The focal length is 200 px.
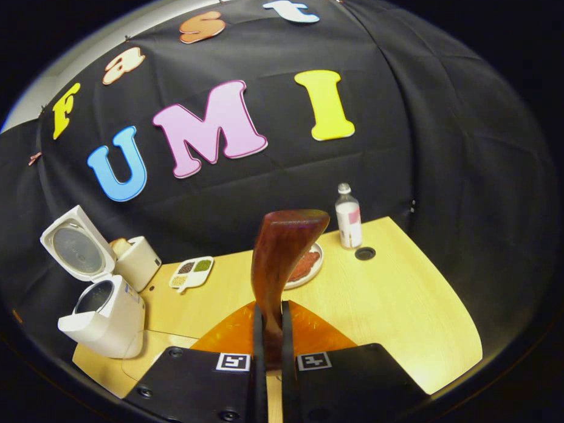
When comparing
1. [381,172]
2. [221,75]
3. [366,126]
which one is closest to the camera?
[221,75]

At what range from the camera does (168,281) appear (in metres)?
0.566

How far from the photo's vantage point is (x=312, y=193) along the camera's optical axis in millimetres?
696

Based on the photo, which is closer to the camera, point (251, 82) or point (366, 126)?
point (251, 82)

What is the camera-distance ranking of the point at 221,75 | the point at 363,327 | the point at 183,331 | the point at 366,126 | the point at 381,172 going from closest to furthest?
1. the point at 363,327
2. the point at 183,331
3. the point at 221,75
4. the point at 366,126
5. the point at 381,172

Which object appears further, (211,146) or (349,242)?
(211,146)

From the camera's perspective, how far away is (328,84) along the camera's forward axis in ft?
1.716

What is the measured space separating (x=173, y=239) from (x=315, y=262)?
0.623 metres

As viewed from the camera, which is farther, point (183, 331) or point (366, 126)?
point (366, 126)

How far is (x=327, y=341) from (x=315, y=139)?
2.111 feet

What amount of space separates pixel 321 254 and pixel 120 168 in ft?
2.786

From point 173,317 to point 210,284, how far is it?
16.6cm

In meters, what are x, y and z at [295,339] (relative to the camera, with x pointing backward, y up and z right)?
(-0.083, -0.077, 0.008)

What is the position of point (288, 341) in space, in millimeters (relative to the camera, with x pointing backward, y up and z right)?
(-80, -77, 5)

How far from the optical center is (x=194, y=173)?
63.4cm

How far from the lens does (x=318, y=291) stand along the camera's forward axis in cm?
39.8

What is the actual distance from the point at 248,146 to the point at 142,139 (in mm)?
426

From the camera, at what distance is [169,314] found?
0.407m

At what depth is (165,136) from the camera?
56.2 centimetres

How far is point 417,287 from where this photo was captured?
0.992 ft

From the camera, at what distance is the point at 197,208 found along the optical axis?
69.5 cm

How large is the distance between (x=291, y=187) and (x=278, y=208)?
0.335 feet

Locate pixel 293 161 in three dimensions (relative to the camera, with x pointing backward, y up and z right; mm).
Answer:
(-640, 192, 41)
